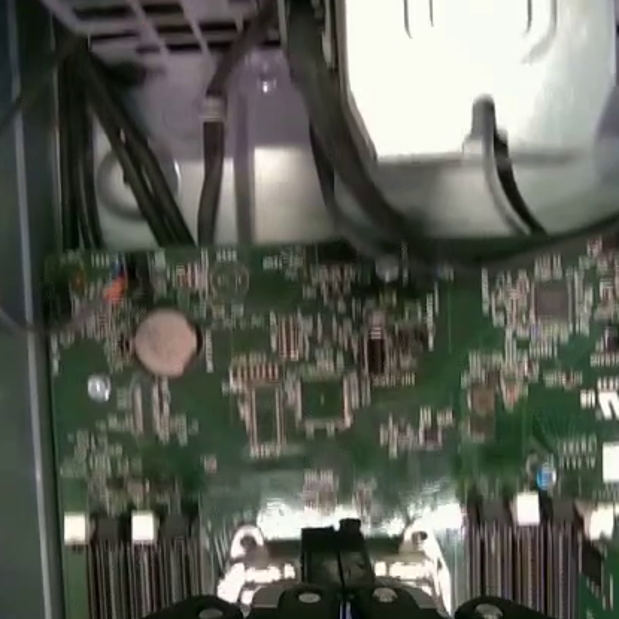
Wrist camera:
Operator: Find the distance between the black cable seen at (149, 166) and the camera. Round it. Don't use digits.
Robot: Twenty centimetres.
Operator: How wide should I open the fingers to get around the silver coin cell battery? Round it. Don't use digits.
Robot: Two centimetres.
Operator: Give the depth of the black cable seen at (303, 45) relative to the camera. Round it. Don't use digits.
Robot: Twelve centimetres.
